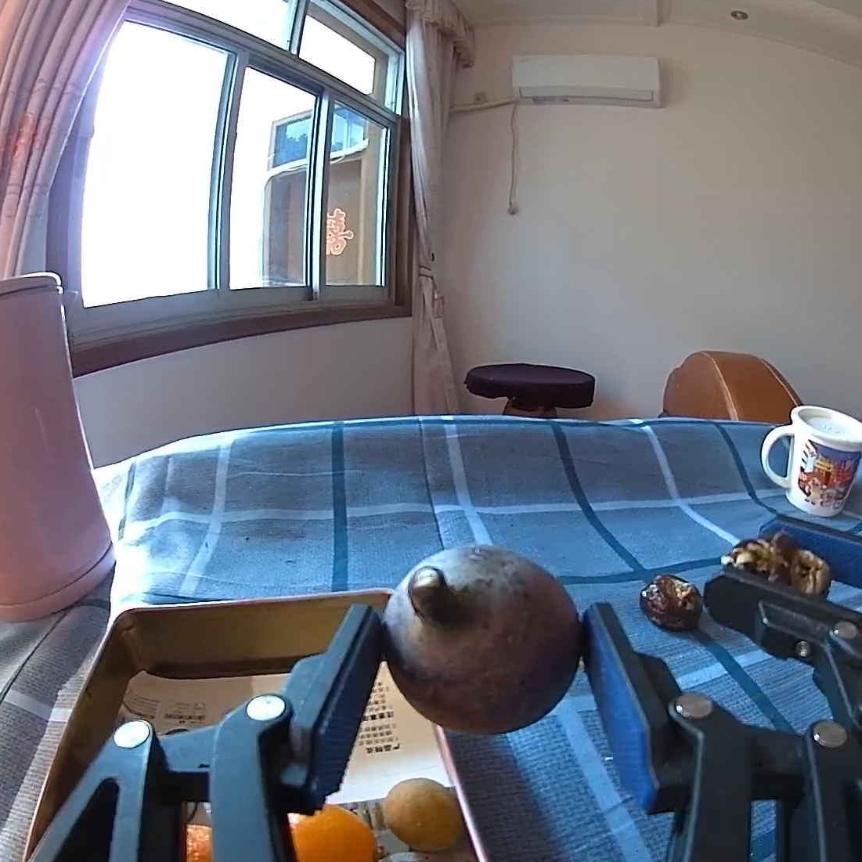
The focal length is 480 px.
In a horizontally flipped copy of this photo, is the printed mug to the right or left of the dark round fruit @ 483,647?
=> left
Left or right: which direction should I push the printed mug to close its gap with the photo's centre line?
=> left
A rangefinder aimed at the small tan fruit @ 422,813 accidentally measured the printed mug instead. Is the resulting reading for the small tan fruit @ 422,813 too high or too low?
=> too high
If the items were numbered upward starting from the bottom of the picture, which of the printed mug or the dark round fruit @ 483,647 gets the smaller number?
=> the dark round fruit
